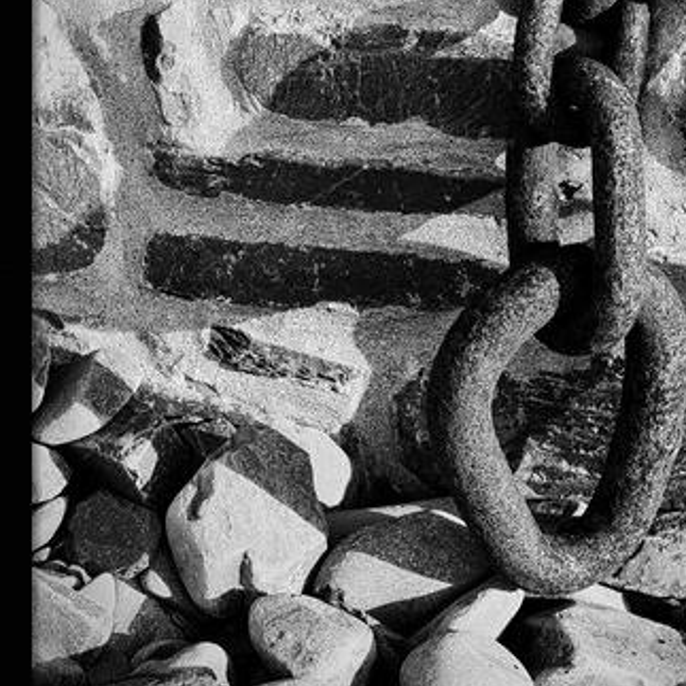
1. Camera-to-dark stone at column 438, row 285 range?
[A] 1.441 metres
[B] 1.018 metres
B
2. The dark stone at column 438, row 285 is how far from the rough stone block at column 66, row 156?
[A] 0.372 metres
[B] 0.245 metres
B
